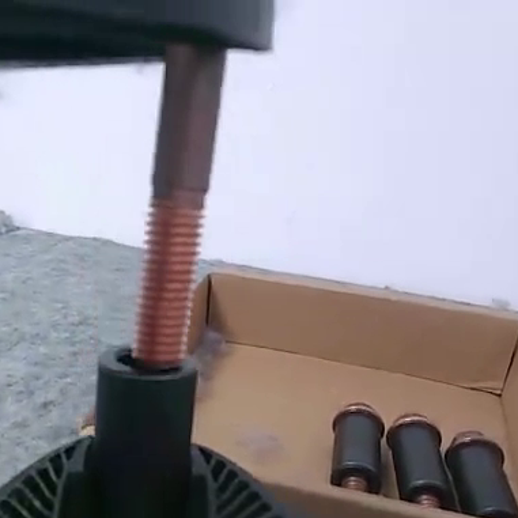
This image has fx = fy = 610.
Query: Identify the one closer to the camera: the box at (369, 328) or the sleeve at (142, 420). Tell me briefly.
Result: That would be the sleeve.
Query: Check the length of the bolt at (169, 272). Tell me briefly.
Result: Somewhere around 5.5 cm.
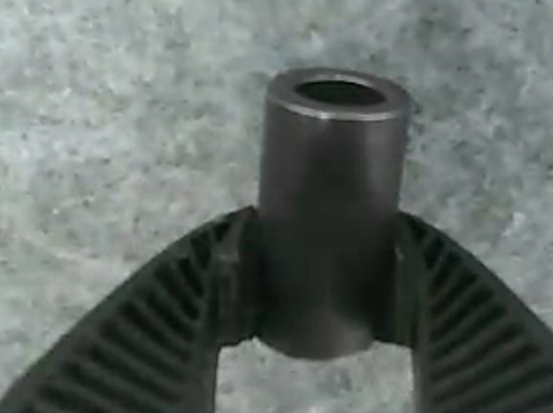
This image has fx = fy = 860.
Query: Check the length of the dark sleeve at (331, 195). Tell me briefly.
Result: Somewhere around 4.0 cm.
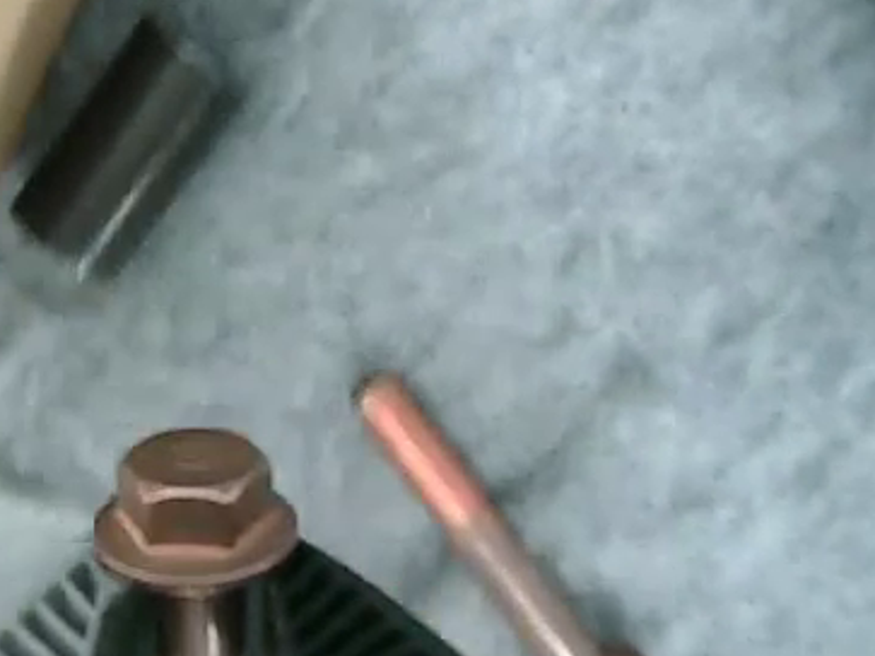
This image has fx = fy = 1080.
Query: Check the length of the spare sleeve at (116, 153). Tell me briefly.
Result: Somewhere around 3.5 cm.
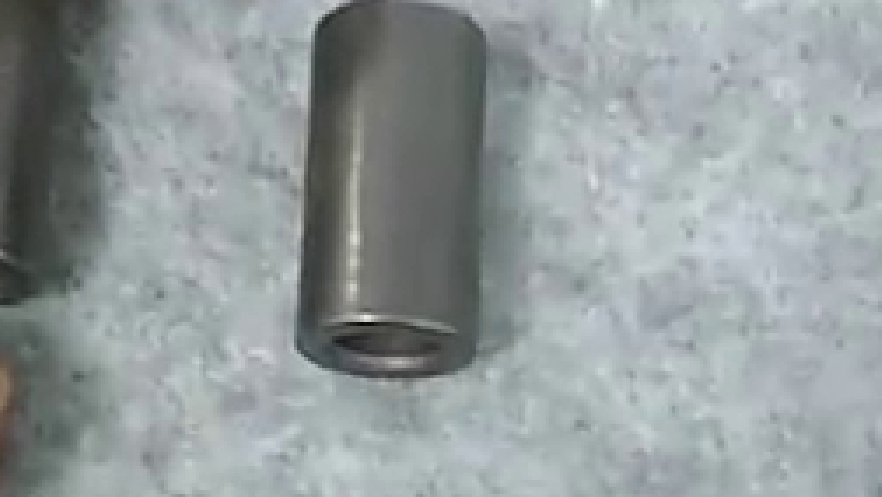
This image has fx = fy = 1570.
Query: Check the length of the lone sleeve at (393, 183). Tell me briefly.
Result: Somewhere around 3.8 cm.
